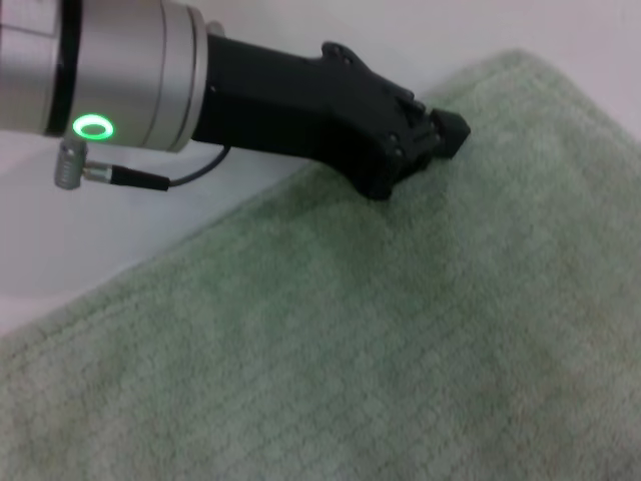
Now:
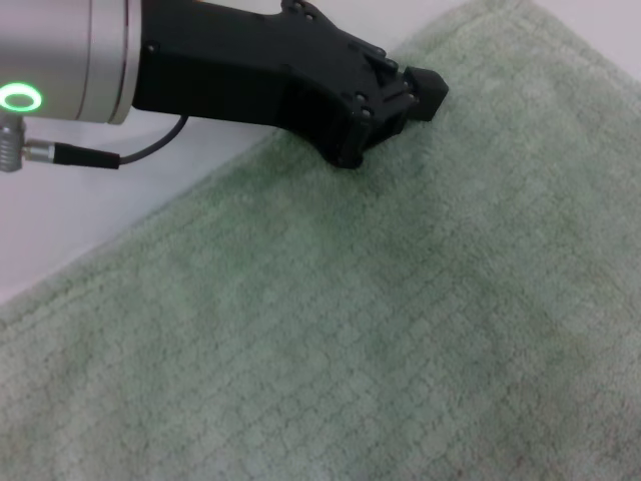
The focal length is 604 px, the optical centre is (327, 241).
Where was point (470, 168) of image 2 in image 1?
[481, 214]
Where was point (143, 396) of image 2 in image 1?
[172, 408]
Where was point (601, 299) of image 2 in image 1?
[598, 341]
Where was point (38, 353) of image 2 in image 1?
[76, 363]
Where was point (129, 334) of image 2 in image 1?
[161, 350]
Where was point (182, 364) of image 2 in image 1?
[209, 380]
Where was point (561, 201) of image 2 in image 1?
[564, 249]
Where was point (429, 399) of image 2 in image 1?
[436, 426]
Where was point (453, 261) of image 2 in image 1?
[463, 298]
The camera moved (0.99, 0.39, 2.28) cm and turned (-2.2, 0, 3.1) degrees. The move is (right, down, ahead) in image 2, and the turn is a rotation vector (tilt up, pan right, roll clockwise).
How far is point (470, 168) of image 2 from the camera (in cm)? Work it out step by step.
Same point in image 1: (481, 214)
Lens distortion: small
Without the rotation = (481, 214) rotated by (2.2, 0, -3.1) degrees = (479, 182)
Parallax in y = 182 - 168 = 14 px
Pixels from centre = 182 - 241 = -59 px
Depth = (focal length * move down - pixels from centre * move ahead) / parallax = (604 * 0.39 - (-59) * 2.28) / 14 = (235.56 - (-134.52)) / 14 = 370.08 / 14 = 26.4 cm
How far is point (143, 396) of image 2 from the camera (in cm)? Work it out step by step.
Same point in image 1: (172, 408)
Lens distortion: small
Without the rotation = (172, 408) rotated by (2.2, 0, -3.1) degrees = (182, 391)
Parallax in x = 182 - 143 = 39 px
Pixels from centre = 182 - 327 = -145 px
Depth = (focal length * move right - pixels from centre * move ahead) / parallax = (604 * 0.99 - (-145) * 2.28) / 39 = (597.96 - (-330.6)) / 39 = 928.56 / 39 = 23.8 cm
